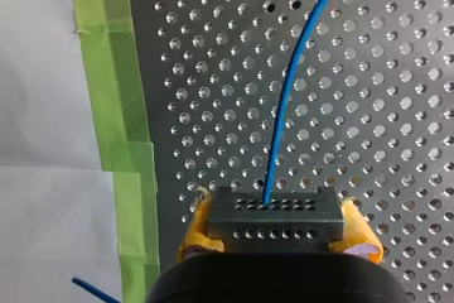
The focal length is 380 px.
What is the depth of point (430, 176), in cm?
29.8
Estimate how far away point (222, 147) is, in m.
0.322
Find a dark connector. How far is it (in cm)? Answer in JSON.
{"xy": [276, 217], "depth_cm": 12.2}
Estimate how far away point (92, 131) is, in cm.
34.0
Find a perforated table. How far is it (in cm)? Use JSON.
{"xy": [410, 126], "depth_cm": 29.5}
